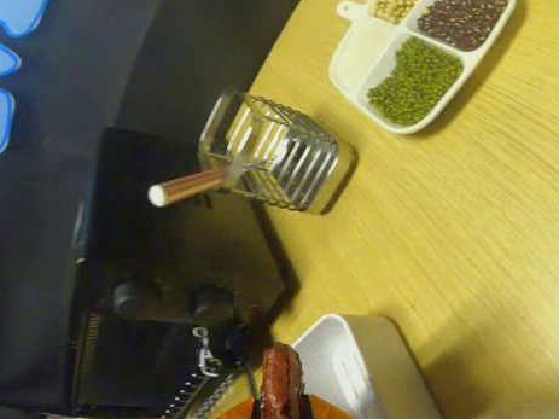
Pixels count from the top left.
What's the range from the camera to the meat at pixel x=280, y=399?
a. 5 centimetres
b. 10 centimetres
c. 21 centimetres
b. 10 centimetres

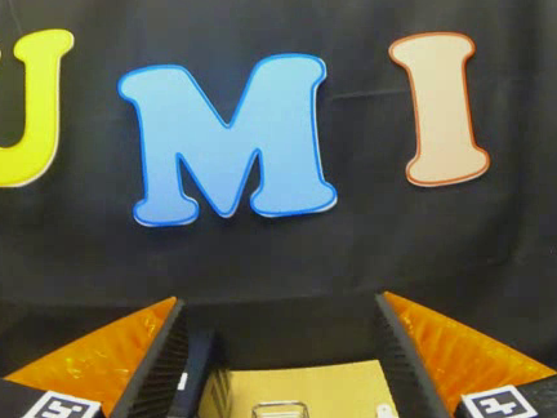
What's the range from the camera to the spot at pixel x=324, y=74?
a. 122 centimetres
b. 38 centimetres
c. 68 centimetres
c. 68 centimetres

